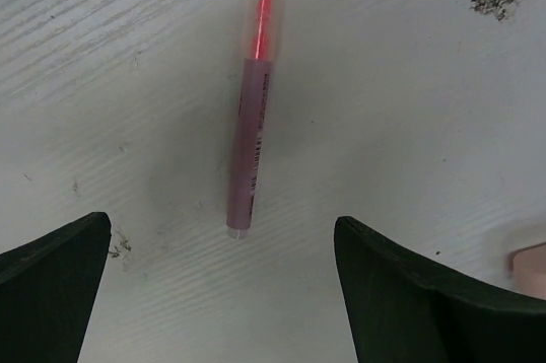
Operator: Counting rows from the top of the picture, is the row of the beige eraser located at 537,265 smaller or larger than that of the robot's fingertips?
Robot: Larger.
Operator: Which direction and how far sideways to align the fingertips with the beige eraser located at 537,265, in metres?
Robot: 0.159 m right.
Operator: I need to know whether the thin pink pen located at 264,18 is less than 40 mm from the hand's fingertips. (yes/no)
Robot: No.
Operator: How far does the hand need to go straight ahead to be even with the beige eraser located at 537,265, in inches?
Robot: 0.4 in.
